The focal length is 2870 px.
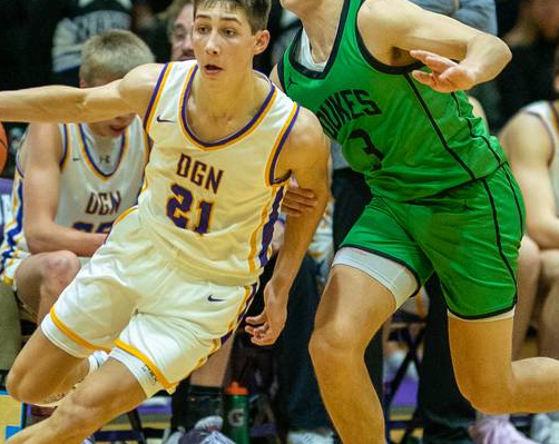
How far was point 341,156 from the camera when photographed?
13060 millimetres

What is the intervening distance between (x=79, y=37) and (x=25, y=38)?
38.7 inches

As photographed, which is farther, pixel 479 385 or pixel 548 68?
pixel 548 68

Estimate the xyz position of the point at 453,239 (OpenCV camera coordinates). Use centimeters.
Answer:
(62, 6, 1015)

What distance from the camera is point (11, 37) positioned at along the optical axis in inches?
694

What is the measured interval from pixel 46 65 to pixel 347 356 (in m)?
6.80

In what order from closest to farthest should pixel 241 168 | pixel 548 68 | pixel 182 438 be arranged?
pixel 241 168
pixel 182 438
pixel 548 68

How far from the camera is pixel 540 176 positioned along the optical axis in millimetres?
14905

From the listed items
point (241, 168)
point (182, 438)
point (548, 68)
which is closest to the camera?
point (241, 168)

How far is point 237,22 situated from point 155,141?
2.00ft

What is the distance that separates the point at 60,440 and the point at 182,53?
533cm

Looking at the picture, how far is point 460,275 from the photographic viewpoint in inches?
399

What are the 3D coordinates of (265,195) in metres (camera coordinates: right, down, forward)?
(-0.05, -0.09, 9.74)

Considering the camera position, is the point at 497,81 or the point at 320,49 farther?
the point at 497,81

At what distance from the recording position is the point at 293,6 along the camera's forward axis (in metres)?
10.00

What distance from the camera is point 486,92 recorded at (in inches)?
717

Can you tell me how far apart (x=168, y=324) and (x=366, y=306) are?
735mm

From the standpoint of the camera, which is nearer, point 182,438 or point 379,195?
point 379,195

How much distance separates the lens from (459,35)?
949cm

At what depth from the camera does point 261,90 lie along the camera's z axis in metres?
9.59

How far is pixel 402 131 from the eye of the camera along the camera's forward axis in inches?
395

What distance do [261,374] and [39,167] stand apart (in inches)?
87.0

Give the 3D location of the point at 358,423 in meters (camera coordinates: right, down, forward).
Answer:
(0.27, 0.69, 9.83)
